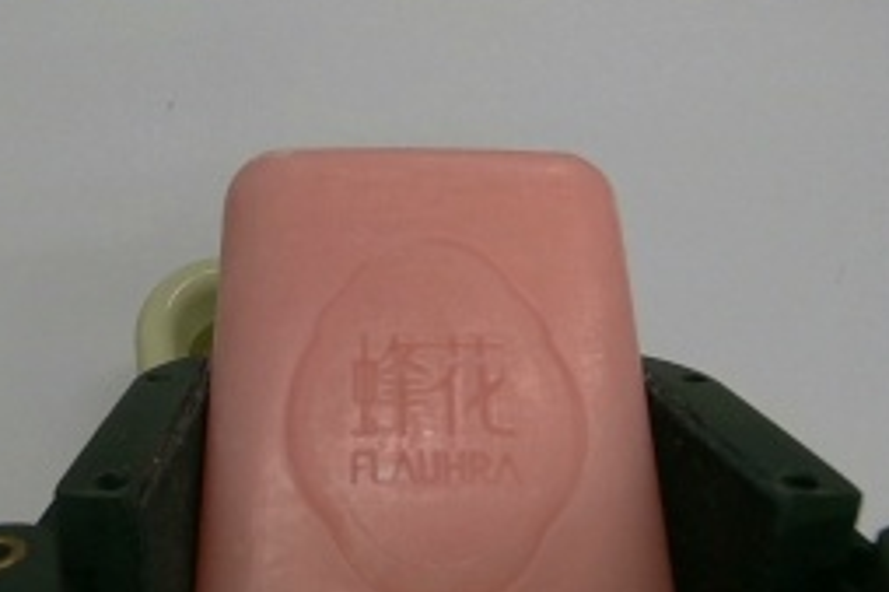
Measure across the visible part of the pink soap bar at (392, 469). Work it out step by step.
True size ≈ 4.5 cm
Edge pixels: (208, 469), (652, 469)
Size in pixels = 652 - 208 = 444 px
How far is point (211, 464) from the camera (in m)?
0.076
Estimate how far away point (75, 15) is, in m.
0.260
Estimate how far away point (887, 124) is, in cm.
25.7
